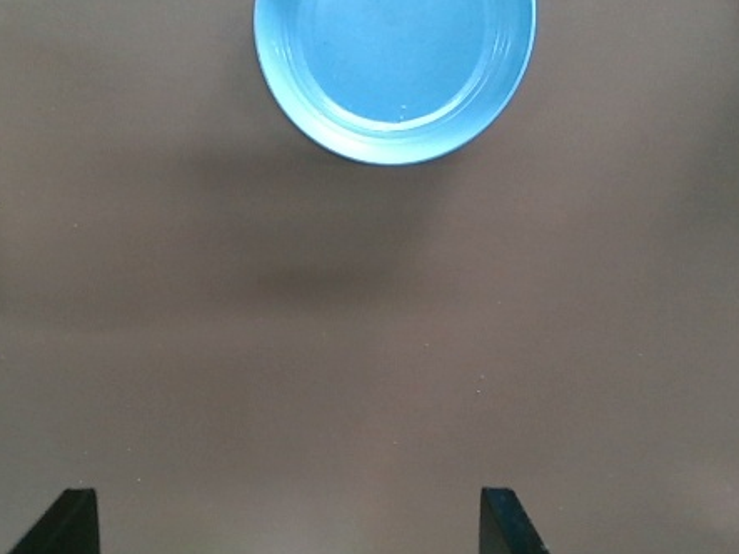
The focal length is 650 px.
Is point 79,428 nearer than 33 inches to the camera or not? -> yes
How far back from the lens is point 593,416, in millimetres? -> 617 millimetres
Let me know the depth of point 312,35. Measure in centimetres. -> 46.7 centimetres
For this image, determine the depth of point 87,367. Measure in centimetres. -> 57.2 centimetres
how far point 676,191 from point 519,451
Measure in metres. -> 0.275 metres
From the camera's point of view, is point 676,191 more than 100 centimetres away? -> no
